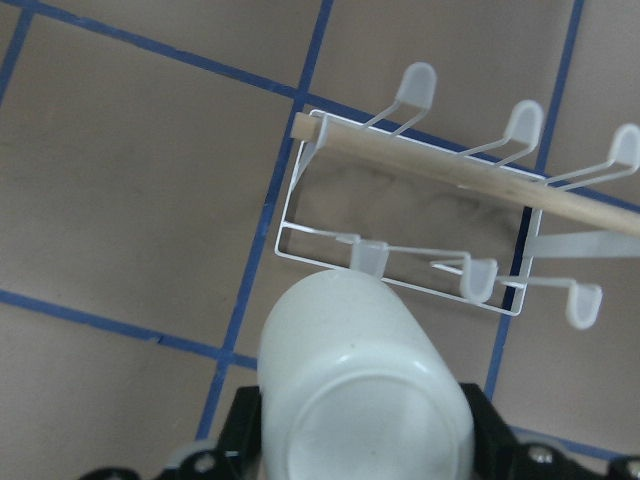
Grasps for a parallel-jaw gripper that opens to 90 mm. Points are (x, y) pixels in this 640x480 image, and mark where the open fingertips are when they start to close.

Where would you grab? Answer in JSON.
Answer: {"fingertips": [[375, 82], [430, 132]]}

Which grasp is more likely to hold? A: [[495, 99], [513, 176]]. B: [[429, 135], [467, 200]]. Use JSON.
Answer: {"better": "A", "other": "misses"}

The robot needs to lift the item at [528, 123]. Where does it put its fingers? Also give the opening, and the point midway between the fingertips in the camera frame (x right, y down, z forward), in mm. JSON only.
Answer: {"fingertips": [[480, 109], [514, 175]], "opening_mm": 47, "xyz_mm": [112, -62, 297]}

